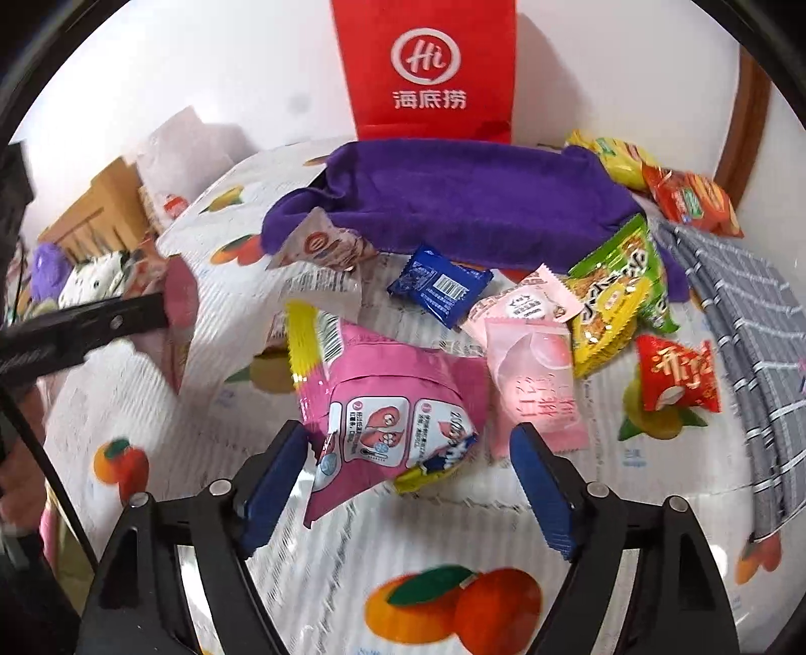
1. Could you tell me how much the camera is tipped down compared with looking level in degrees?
51
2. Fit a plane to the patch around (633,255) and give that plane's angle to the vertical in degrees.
35
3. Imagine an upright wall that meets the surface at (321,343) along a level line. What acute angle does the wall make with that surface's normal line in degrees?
23
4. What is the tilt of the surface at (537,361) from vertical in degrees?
82
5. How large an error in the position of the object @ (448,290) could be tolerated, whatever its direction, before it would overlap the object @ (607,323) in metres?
0.053
